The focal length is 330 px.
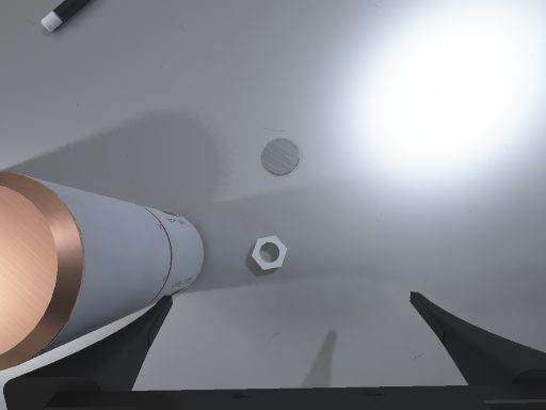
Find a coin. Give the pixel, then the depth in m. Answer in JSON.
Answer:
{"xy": [280, 156], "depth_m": 0.219}

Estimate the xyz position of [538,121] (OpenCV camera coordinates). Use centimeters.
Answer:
(17.2, -5.4, 21.6)

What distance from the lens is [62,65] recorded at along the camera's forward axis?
0.775 feet

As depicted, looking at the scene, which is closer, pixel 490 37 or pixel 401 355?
pixel 401 355

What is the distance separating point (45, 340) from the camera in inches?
3.34

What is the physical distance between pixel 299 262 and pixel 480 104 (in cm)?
15.8

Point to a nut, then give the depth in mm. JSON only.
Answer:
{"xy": [261, 259], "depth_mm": 204}

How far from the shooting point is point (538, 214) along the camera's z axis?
210 mm

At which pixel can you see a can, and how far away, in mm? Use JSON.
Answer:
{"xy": [81, 263], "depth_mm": 87}

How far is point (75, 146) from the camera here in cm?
22.9

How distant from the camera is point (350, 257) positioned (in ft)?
0.695

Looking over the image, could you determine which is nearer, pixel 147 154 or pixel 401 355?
pixel 401 355

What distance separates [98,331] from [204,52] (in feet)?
0.652

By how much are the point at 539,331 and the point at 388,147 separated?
143 mm

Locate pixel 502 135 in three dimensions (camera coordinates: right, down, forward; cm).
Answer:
(14.9, -4.5, 21.6)

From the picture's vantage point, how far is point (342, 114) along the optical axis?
0.223m

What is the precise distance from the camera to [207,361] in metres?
0.209

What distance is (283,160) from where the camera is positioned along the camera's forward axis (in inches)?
8.62
